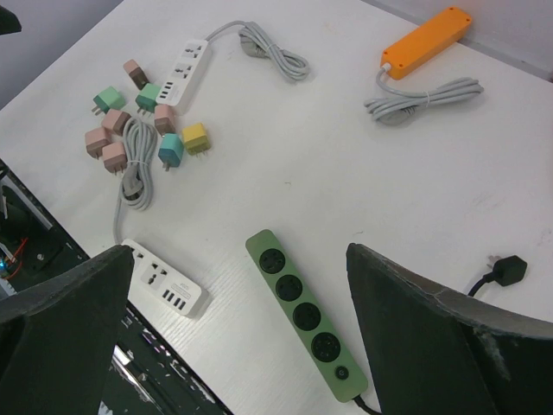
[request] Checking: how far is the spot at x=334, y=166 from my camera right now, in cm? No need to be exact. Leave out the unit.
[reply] 61
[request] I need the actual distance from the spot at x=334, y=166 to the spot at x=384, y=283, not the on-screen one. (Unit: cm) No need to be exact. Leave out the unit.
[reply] 51
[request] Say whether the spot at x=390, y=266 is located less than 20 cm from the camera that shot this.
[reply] yes
